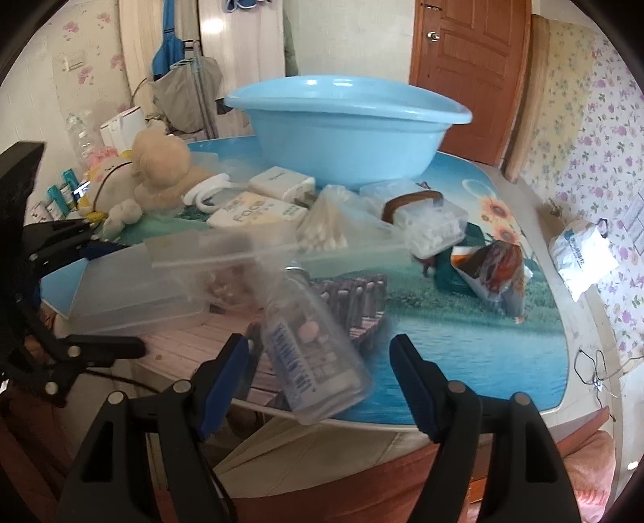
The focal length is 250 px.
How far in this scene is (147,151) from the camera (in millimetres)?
147

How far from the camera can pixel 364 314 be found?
0.142 meters

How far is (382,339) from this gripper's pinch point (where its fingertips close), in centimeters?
3.5

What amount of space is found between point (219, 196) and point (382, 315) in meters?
0.187

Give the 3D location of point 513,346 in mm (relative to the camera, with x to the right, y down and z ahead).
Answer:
(129, 50, 121)

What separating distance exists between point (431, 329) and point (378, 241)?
0.201 ft

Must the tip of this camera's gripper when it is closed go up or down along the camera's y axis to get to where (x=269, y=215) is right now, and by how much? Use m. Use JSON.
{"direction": "up", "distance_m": 0.075}

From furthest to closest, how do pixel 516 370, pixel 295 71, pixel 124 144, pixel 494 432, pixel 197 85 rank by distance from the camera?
pixel 295 71 > pixel 197 85 > pixel 124 144 > pixel 516 370 > pixel 494 432

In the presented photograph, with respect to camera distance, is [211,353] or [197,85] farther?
[197,85]

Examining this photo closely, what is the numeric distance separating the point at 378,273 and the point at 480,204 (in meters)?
0.172

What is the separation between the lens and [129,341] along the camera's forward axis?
11.0 centimetres

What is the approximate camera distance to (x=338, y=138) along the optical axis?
162 mm

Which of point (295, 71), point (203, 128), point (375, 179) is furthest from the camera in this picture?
point (295, 71)

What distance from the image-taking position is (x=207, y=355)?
4.86 inches

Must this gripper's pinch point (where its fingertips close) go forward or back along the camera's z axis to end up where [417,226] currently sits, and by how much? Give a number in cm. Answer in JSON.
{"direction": "forward", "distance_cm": 2.5}

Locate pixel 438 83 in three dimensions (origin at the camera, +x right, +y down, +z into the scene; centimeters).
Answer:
(77.5, -122.0, 111.8)

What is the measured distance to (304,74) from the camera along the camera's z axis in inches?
46.37

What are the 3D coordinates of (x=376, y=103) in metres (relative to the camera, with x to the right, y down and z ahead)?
(0.036, -0.105, 0.126)

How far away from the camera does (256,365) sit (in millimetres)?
121

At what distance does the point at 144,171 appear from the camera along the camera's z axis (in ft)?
0.490

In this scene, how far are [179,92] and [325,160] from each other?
82.1cm

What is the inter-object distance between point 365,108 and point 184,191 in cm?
19.9

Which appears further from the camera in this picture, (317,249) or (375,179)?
(375,179)

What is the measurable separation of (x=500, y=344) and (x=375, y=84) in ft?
1.165

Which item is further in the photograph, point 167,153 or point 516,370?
point 167,153

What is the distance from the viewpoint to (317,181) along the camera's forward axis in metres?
0.204

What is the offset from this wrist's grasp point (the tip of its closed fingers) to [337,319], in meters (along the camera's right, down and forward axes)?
(0.009, -0.009, 0.010)
